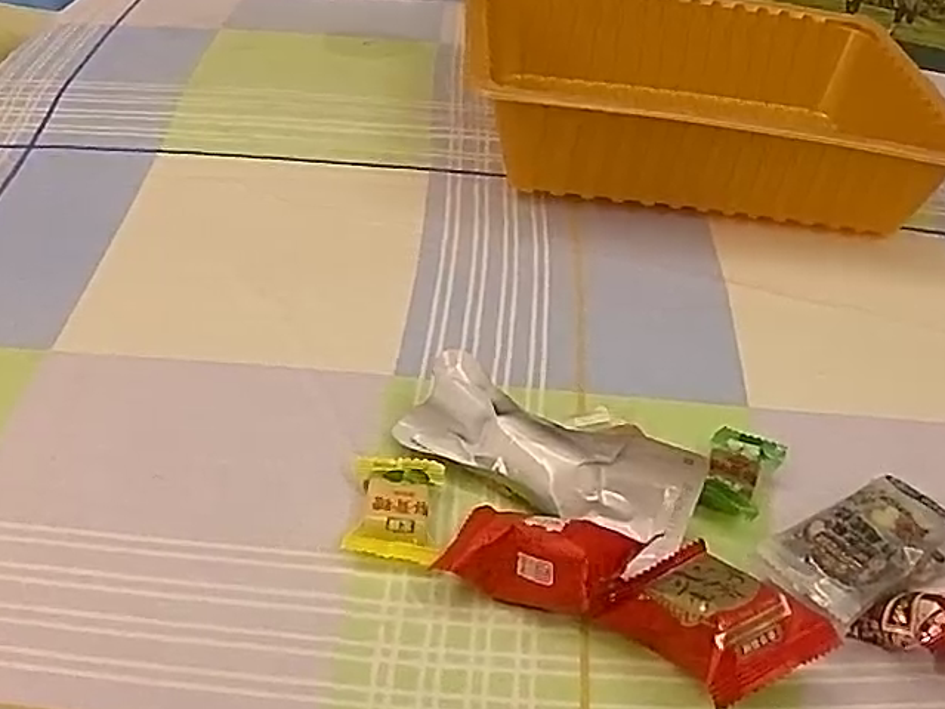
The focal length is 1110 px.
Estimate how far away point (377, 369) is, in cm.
44.4
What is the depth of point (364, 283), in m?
0.49
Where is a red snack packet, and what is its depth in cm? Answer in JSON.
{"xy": [709, 615], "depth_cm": 32.8}
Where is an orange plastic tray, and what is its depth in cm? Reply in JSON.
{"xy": [644, 133], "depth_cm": 51.6}
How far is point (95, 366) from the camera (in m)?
0.42
